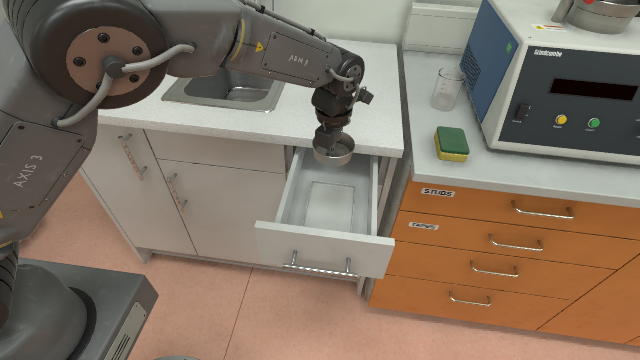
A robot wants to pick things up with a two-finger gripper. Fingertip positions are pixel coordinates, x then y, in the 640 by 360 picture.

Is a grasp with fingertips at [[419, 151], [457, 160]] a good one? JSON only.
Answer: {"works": false, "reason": "finger_hits_object"}

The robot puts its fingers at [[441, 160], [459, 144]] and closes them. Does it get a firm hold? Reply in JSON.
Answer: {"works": false, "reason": "finger_hits_object"}

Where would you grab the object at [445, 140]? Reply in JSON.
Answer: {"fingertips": [[432, 149], [469, 155]]}

